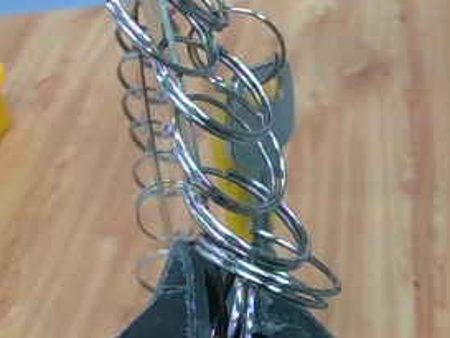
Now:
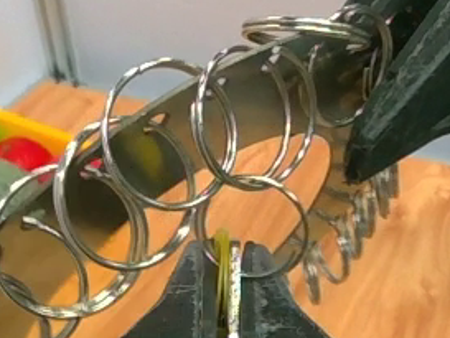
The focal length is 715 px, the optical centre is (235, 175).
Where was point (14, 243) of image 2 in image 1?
moved
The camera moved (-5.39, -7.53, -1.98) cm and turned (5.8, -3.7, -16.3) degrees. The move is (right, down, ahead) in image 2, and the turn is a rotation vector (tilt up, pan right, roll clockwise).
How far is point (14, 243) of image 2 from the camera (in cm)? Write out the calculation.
Same point in image 1: it moved, so can't triangulate
Estimated depth: about 10.0 cm
